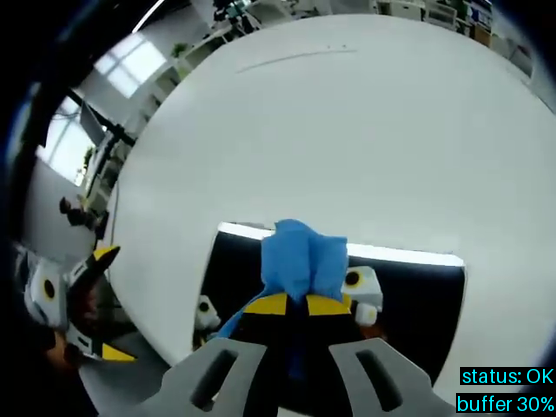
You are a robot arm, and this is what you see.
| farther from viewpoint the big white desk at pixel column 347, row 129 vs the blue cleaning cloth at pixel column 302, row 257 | the big white desk |
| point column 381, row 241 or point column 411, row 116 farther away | point column 411, row 116 |
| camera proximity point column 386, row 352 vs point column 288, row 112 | point column 386, row 352 |
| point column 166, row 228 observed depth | 224 millimetres |
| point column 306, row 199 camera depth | 166 millimetres |
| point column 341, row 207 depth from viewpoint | 152 millimetres |
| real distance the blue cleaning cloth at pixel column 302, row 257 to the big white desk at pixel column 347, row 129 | 146 millimetres |
